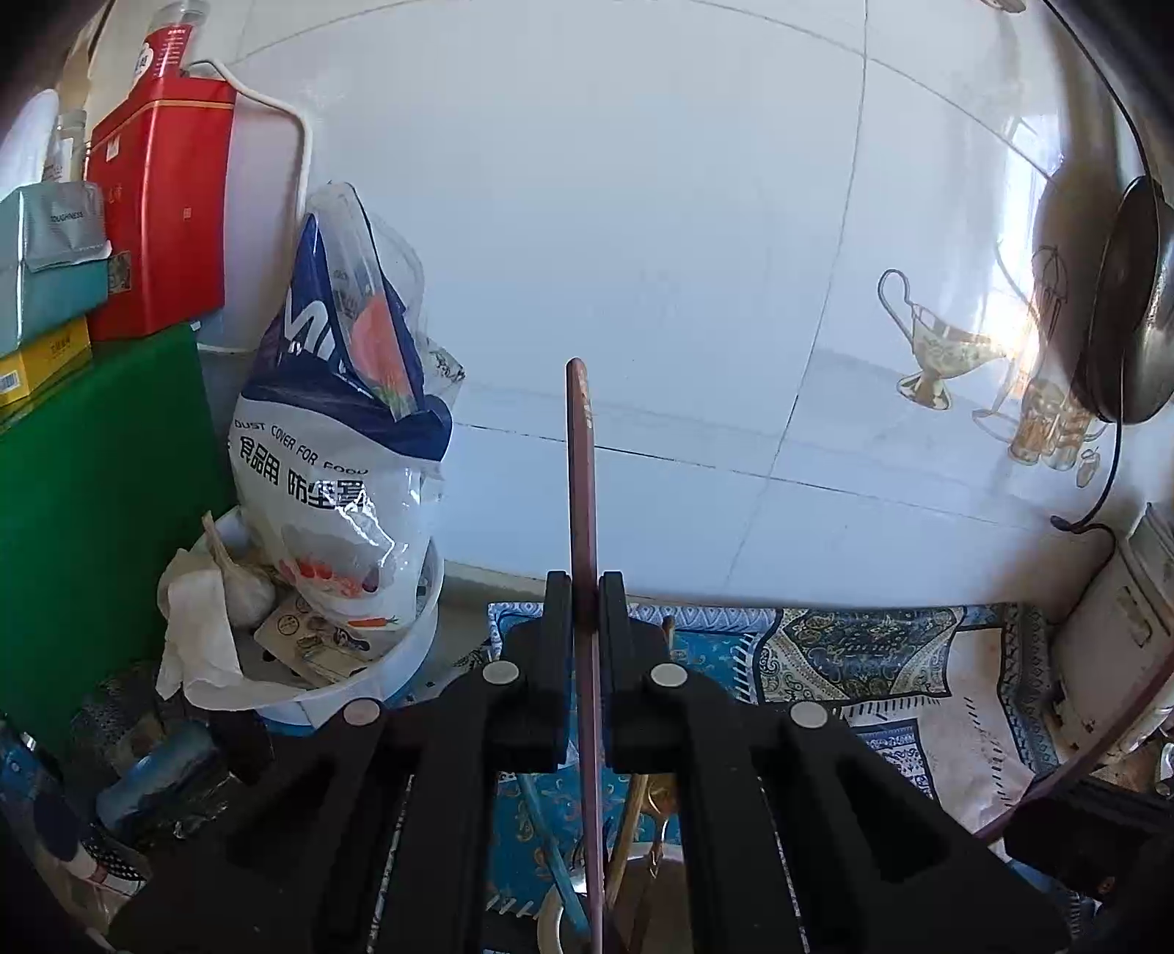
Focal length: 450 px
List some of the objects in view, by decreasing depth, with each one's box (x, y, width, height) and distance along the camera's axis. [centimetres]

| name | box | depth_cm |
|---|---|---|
| patterned blue cloth | [486, 602, 570, 315] | 34.6 |
| garlic bulb | [203, 512, 74, 117] | 23.0 |
| plastic food cover bag | [229, 183, 234, 451] | 18.0 |

